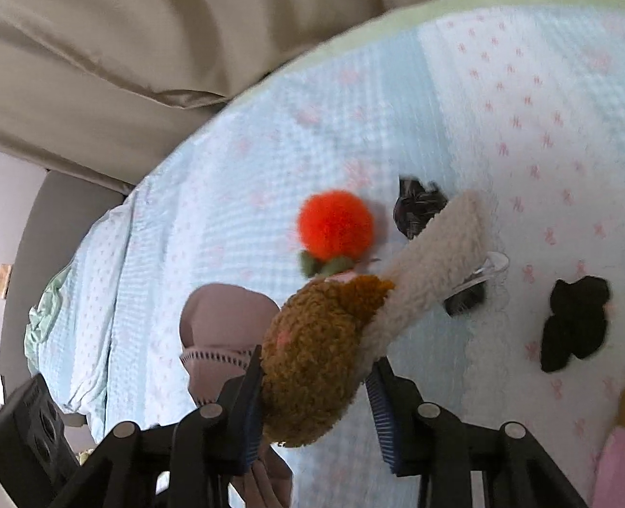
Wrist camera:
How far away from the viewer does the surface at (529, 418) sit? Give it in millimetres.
The depth is 141 millimetres.

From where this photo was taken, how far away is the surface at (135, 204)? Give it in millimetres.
I'd say 900 millimetres.

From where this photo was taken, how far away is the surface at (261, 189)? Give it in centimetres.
42.4 centimetres, roughly.

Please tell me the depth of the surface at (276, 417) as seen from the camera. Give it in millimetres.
93 millimetres, roughly.

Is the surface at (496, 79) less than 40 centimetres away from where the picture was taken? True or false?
True.

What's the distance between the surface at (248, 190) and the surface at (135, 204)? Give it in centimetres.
Around 69.5 centimetres, point to point.

